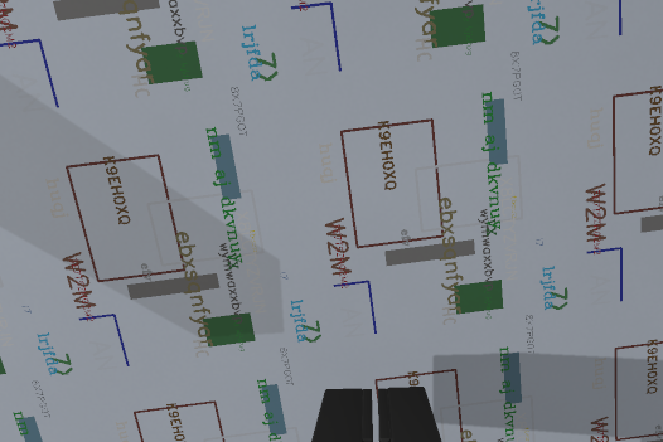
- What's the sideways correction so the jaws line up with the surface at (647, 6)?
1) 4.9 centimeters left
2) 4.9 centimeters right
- 2
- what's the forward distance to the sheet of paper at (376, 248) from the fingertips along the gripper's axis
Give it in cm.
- 1.8 centimeters.
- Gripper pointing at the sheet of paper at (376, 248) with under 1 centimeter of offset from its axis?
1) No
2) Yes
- 1
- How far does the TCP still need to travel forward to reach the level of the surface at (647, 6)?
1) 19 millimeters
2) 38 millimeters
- 1
